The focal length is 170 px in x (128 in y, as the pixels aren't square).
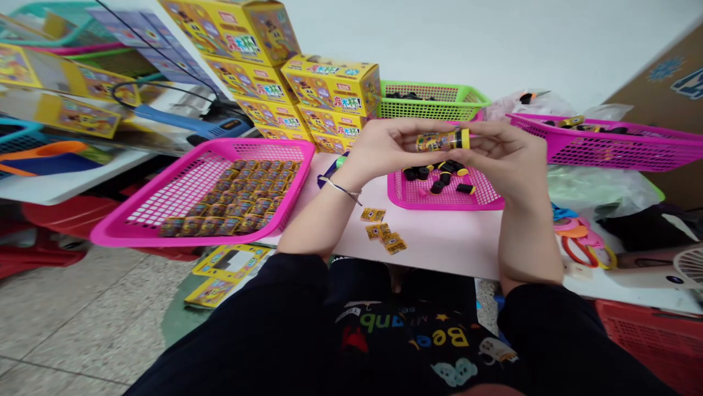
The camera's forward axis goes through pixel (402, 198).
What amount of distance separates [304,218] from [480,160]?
0.248m

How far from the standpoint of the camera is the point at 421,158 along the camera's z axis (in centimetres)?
19.0

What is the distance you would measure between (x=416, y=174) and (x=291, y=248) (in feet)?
1.166

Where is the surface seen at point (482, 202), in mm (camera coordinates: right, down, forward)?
(205, 12, 447)

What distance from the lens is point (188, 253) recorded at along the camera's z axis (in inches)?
40.72

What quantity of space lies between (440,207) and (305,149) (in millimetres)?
387

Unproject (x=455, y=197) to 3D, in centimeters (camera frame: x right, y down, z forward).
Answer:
(14.1, -0.5, 46.2)

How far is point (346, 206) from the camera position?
249 mm

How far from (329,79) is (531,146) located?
380 mm

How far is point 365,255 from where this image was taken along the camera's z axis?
359mm

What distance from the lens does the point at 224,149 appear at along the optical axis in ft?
1.475

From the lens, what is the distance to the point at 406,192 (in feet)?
1.510

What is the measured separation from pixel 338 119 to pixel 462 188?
388mm

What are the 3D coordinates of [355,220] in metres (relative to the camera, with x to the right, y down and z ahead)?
(-0.110, 0.068, 0.405)

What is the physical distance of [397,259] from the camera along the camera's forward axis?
14.02 inches

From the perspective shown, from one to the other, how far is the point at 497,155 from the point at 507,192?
62 mm

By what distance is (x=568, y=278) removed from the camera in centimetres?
35.4

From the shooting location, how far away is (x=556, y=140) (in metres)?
0.324
